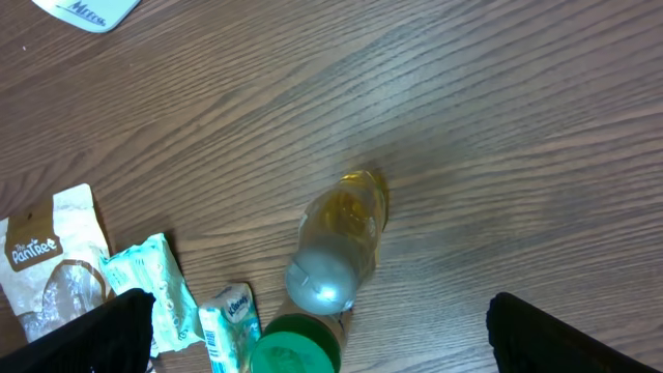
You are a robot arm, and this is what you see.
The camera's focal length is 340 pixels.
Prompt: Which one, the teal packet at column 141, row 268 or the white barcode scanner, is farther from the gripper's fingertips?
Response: white barcode scanner

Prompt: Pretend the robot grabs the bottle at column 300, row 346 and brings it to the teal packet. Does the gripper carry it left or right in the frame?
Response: left

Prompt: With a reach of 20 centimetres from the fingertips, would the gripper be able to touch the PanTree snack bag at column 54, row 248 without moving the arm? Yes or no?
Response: no

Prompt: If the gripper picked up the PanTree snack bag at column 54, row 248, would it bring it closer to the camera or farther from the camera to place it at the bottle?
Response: closer

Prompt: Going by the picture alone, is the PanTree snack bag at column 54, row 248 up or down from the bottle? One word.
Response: up

